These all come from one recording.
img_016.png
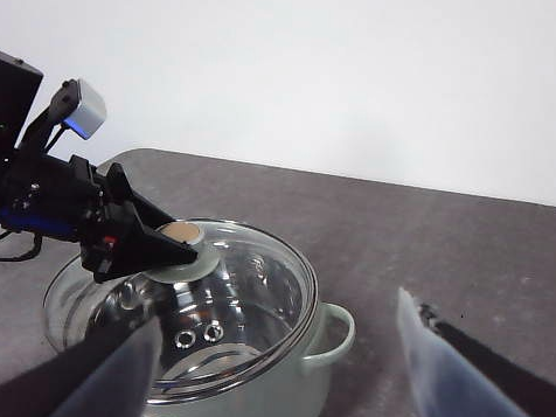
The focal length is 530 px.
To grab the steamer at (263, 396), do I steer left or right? left
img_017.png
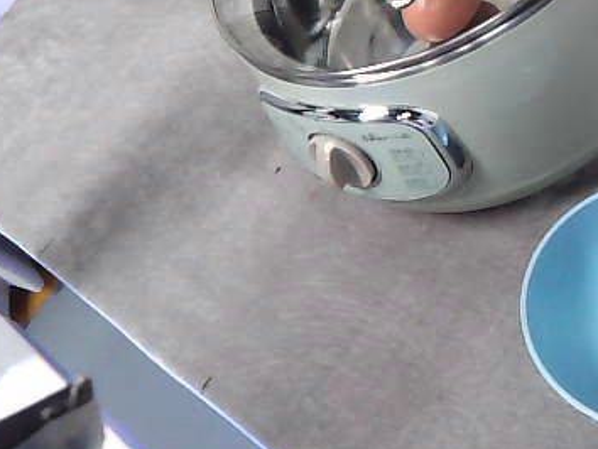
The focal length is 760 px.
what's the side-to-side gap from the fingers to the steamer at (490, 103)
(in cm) right: 5.7
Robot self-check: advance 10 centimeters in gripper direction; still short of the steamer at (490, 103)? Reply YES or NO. YES
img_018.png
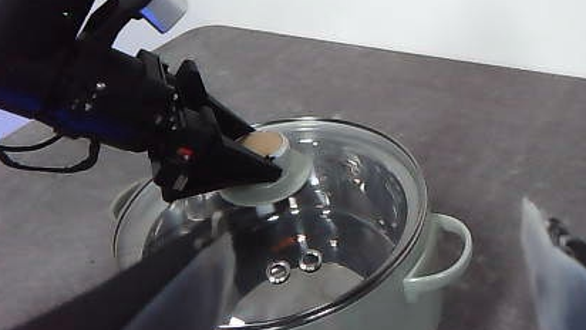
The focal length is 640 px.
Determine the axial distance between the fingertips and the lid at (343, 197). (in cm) 37.3
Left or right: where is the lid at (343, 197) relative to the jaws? left
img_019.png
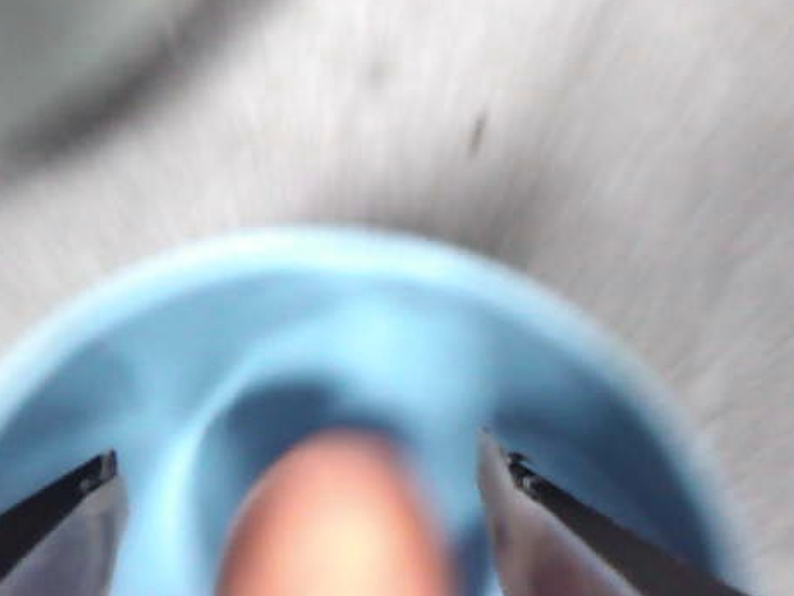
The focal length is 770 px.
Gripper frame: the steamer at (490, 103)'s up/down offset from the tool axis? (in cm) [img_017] up: 1.0
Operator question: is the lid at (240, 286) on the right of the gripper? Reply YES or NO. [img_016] NO
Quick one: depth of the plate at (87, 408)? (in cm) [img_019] 12.5
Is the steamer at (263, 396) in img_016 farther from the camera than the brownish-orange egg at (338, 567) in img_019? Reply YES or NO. YES
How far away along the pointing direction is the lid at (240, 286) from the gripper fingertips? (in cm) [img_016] 37.5
